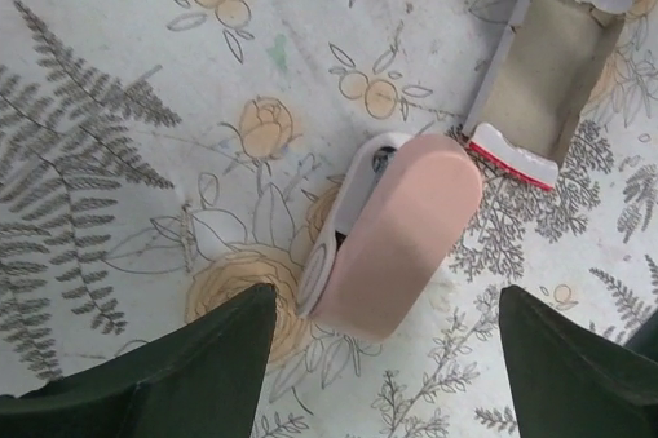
the pale-pink stapler at (407,199) overall length = 5.9cm
viewer distance to the pale-pink stapler at (407,199) = 12.2cm
